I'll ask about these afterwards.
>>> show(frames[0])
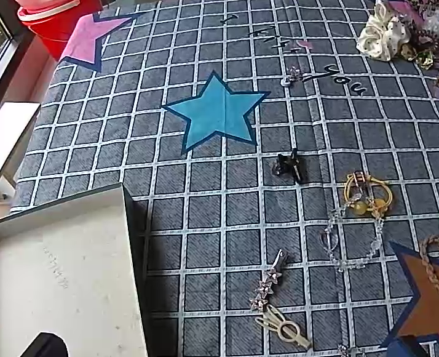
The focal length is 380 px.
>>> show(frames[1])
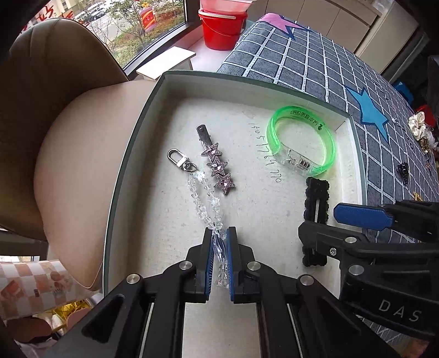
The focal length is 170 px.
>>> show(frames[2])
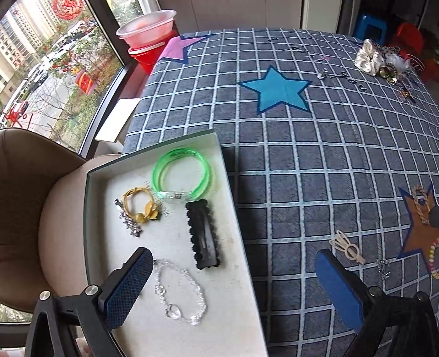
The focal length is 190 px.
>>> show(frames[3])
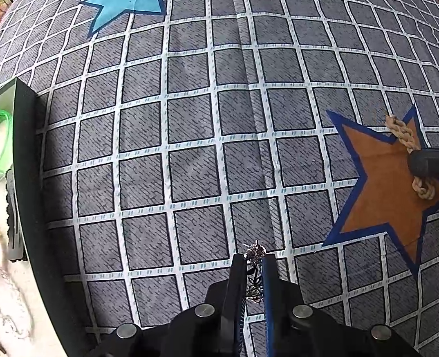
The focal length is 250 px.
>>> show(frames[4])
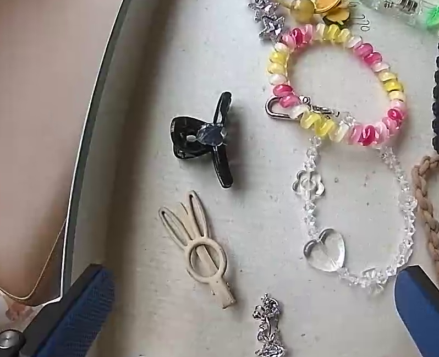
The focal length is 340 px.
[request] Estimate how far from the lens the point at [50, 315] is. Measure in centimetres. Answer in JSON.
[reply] {"answer_cm": 8.3}
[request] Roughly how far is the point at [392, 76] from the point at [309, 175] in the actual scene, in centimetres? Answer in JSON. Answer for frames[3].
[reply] {"answer_cm": 15.1}
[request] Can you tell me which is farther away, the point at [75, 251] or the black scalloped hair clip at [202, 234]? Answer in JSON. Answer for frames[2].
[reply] {"answer": "point at [75, 251]"}
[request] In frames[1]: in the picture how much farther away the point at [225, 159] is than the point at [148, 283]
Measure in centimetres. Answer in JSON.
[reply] {"answer_cm": 8.5}
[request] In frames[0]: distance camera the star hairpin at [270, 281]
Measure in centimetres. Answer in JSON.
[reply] {"answer_cm": 34.1}
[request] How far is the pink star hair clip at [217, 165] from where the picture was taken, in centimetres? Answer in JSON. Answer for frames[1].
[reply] {"answer_cm": 14.2}
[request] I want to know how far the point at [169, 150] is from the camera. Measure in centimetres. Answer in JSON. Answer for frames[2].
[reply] {"answer_cm": 26.0}
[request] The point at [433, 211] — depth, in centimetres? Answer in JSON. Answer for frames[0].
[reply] {"answer_cm": 36.4}
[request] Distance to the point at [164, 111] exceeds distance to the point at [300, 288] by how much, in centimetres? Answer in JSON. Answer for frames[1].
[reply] {"answer_cm": 10.2}
